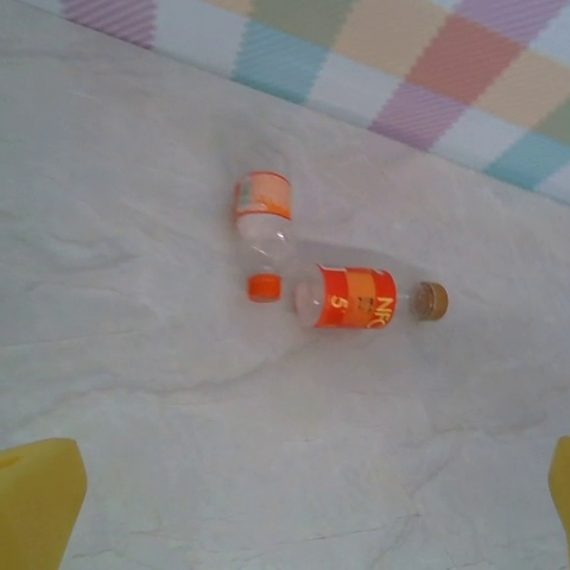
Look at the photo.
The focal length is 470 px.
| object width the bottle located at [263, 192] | 4.3 centimetres |
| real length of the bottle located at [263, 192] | 11.8 centimetres |
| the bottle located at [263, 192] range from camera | 41.7 centimetres |
